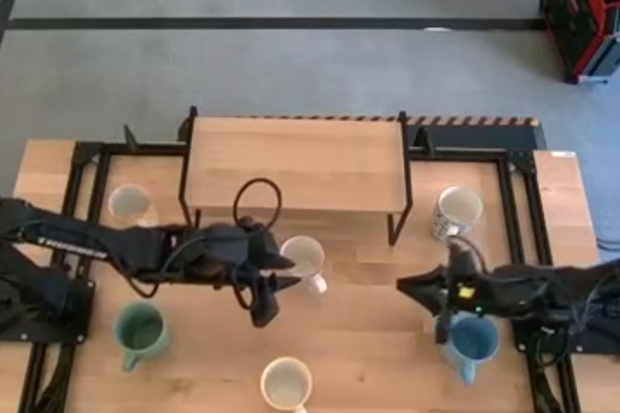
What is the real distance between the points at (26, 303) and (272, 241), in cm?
42.3
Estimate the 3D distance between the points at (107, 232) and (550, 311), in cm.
65.5
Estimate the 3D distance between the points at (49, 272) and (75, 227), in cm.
23.1
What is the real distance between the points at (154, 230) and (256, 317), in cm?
19.7
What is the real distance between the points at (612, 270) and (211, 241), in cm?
58.4
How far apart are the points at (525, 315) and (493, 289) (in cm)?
6.4
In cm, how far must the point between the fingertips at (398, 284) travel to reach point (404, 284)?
1.2
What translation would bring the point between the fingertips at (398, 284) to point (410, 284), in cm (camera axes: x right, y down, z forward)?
2.0, 0.0, -0.2
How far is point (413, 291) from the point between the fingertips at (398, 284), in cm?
3.4
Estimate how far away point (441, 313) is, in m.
0.854
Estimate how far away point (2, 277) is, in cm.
82.4
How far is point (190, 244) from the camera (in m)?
0.755
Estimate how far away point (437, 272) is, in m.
0.918
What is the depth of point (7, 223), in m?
0.674
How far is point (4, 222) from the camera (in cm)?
67.4
